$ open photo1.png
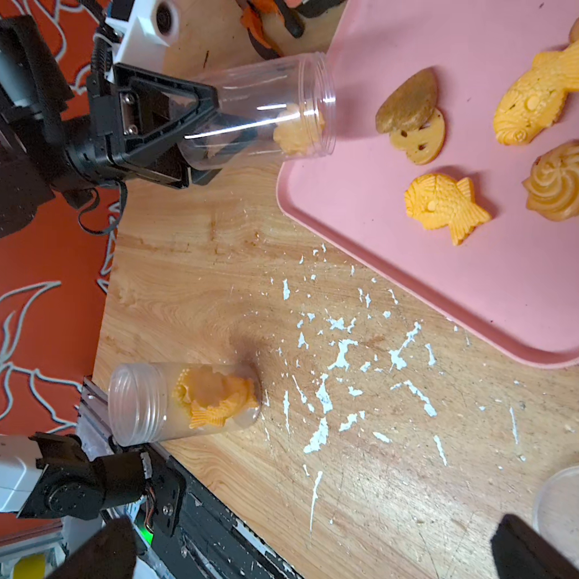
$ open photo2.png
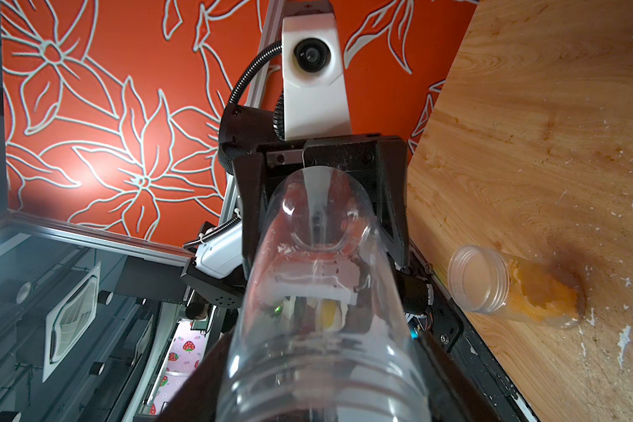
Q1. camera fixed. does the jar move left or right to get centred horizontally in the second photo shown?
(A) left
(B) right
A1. A

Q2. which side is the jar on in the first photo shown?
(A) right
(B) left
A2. B

